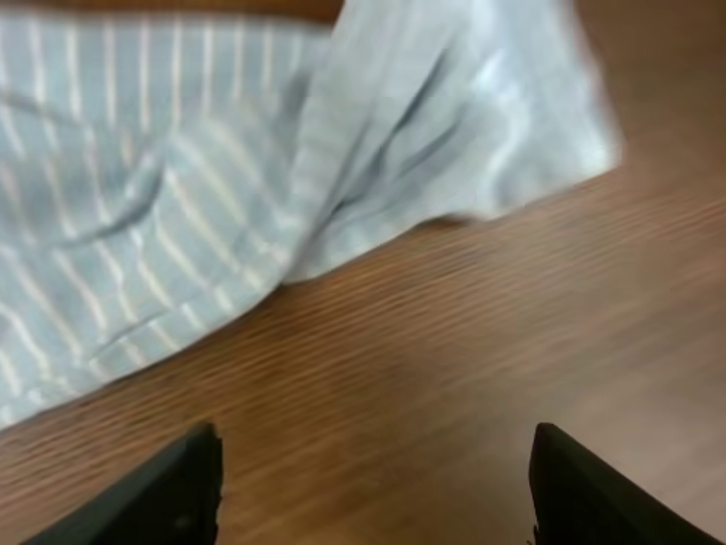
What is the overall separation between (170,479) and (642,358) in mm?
216

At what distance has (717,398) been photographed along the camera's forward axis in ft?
0.772

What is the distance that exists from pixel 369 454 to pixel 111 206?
0.401 ft

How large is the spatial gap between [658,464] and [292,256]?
0.194 m

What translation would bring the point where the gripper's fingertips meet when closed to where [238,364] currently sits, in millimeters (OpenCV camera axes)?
(-44, -3, 72)

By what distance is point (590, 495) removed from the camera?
0.068 m

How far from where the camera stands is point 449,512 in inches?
7.42

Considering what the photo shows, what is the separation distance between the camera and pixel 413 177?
0.190 metres

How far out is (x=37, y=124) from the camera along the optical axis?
0.152 meters

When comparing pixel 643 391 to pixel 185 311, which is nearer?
pixel 185 311

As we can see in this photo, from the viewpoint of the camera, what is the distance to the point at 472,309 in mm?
195

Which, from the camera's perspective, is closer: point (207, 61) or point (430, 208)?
point (207, 61)

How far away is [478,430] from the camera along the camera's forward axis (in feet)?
0.636

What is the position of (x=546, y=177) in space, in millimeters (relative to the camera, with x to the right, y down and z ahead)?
(80, -41, 209)

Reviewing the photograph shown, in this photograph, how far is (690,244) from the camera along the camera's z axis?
23.4cm

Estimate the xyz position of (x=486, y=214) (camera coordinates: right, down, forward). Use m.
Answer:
(0.051, -0.024, 0.199)

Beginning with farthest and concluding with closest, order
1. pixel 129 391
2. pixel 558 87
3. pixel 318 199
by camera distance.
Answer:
pixel 558 87
pixel 318 199
pixel 129 391

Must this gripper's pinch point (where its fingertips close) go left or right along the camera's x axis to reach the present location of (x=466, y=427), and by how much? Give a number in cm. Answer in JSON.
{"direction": "right", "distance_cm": 3.9}

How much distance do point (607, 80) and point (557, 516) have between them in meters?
0.208

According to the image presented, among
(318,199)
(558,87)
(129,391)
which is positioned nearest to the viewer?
(129,391)

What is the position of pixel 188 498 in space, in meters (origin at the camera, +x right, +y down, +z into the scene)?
(-0.028, 0.037, 0.080)

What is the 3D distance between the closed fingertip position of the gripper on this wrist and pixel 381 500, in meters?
0.099

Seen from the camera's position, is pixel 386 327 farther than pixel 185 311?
Yes

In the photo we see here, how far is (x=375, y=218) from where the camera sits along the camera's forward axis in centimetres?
18.5

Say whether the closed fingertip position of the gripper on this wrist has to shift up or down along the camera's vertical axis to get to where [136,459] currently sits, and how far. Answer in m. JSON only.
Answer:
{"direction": "down", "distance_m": 0.025}

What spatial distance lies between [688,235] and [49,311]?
27.0 cm

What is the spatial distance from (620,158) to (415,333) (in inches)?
5.13
